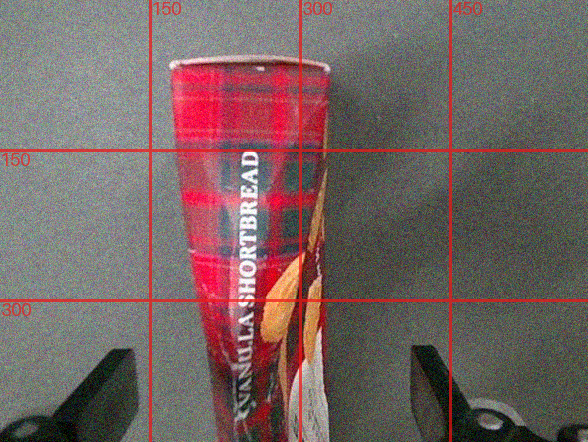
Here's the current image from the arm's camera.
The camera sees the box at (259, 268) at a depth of 12 cm.
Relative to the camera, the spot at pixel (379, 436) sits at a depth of 26 cm.
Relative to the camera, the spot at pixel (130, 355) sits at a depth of 15 cm.
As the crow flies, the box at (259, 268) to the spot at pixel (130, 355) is 6 cm.
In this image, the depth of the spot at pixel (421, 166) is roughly 22 cm.
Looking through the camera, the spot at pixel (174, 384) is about 25 cm away.
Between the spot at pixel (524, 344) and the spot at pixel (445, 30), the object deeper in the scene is the spot at pixel (524, 344).
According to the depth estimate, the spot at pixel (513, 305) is 24 cm from the camera.
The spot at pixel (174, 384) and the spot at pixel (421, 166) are 17 cm apart.
